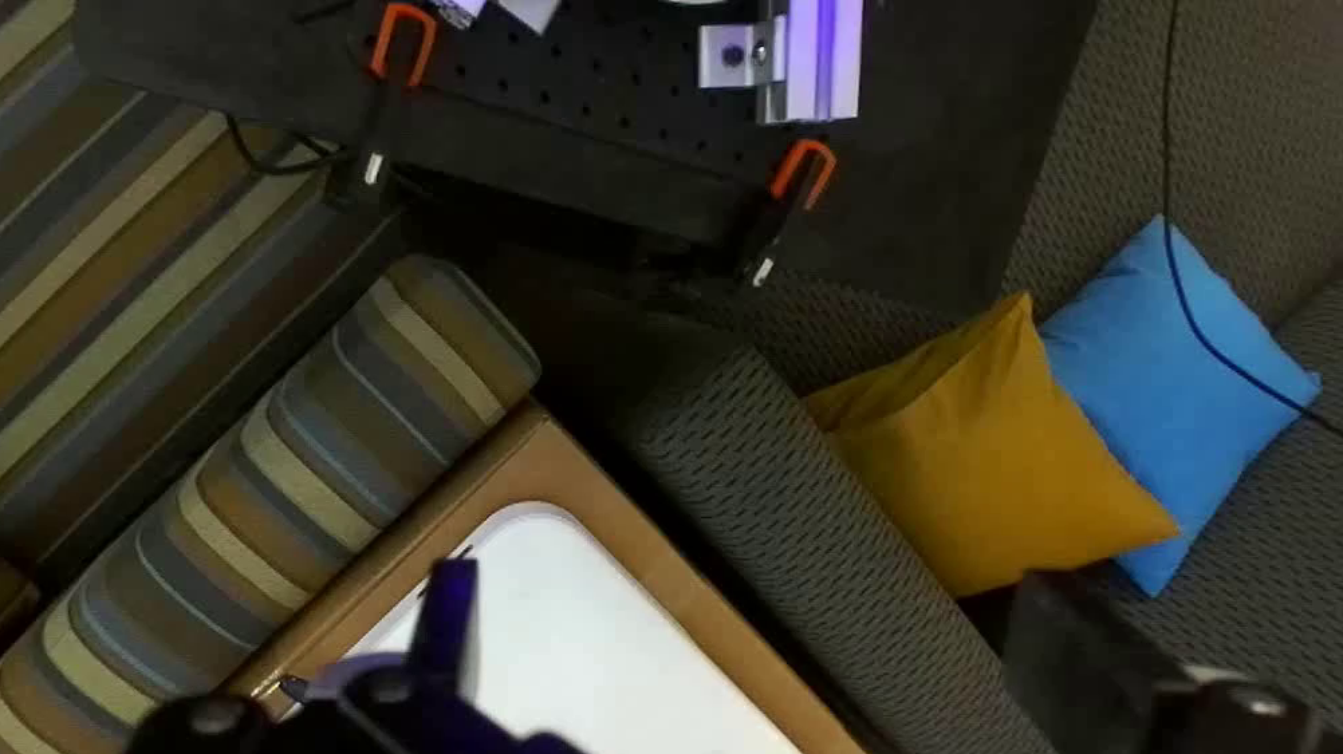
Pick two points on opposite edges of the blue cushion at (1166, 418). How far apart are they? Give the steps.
Physical size: about 23.9 cm
Endpoints: (1060, 310), (1234, 486)
Size in the image = sqrt((1234 - 1060)^2 + (486 - 310)^2) = 247 px
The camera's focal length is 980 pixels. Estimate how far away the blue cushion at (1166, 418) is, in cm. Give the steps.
Depth = focal length * physical size / size in the image = 980 * 23.9 / 247 = 94.8 cm
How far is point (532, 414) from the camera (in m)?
0.746
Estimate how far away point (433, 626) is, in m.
0.131
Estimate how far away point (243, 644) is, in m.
0.745
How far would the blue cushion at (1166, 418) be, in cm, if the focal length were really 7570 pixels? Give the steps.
Depth = focal length * physical size / size in the image = 7570 * 23.9 / 247 = 732.5 cm
